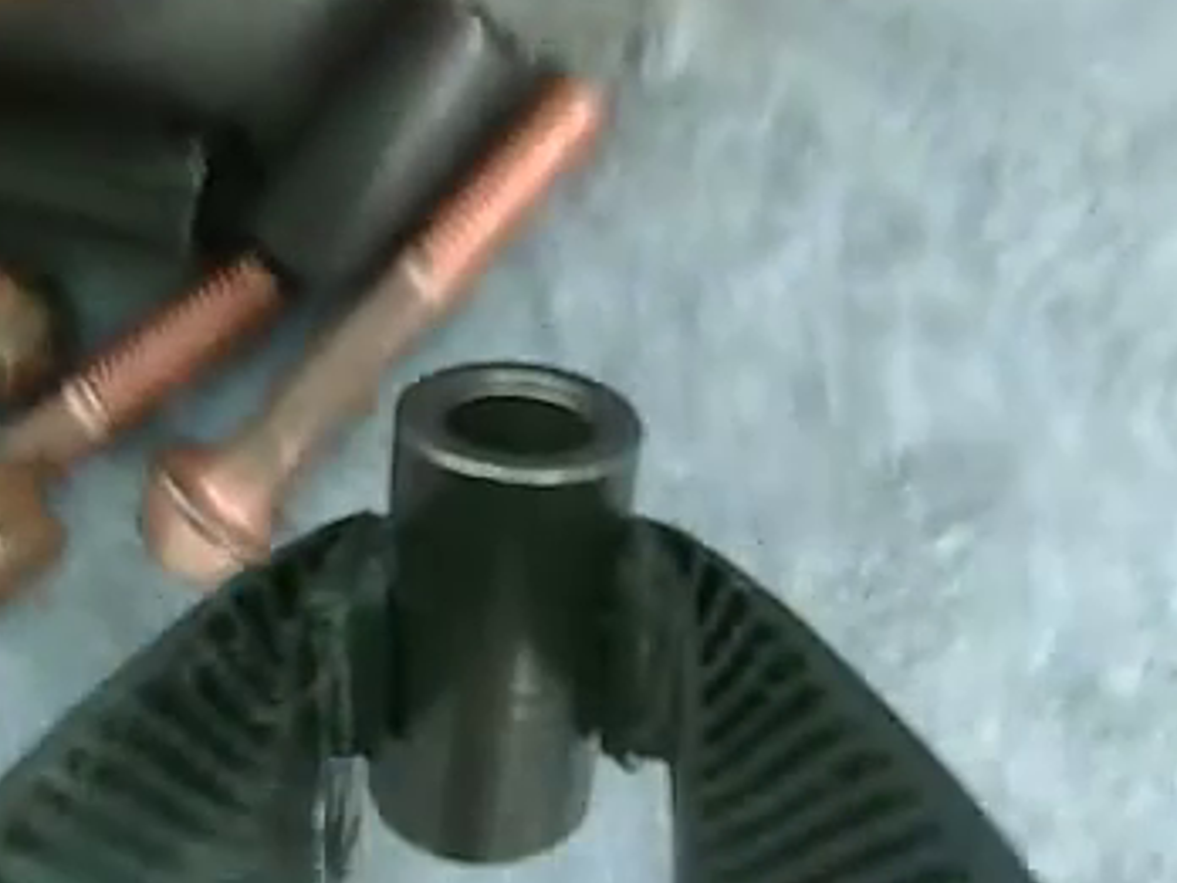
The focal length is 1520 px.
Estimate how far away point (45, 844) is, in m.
0.088
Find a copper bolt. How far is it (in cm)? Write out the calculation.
Location: (214, 502)
Endpoints: (158, 561), (608, 111)
Span in pixels = sqrt((608 - 158)^2 + (561 - 111)^2) = 636 px
Actual span ≈ 7.5 cm
Depth = focal length * actual span / span in pixels = 1520 * 7.5 / 636 = 17.9 cm
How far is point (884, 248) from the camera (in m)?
0.178
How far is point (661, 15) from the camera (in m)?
0.177
